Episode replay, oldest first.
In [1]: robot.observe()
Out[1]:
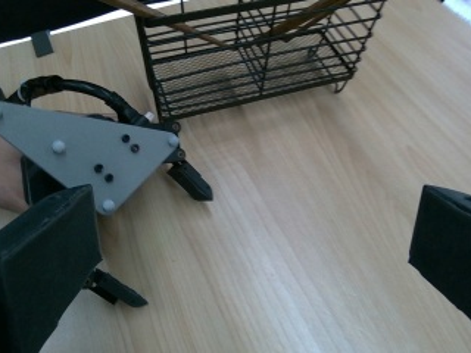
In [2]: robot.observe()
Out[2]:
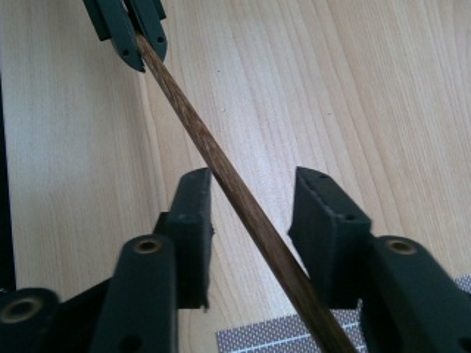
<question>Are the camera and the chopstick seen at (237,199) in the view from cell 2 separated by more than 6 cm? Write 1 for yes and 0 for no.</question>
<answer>1</answer>
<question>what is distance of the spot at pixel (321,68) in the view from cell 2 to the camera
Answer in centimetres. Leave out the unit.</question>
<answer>22.2</answer>
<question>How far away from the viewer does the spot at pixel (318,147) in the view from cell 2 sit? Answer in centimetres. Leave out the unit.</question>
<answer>20.9</answer>
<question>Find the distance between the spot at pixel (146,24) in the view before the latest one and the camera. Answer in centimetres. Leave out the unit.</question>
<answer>20.9</answer>
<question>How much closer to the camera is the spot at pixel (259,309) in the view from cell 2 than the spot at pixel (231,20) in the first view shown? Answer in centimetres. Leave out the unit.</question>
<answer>21.1</answer>
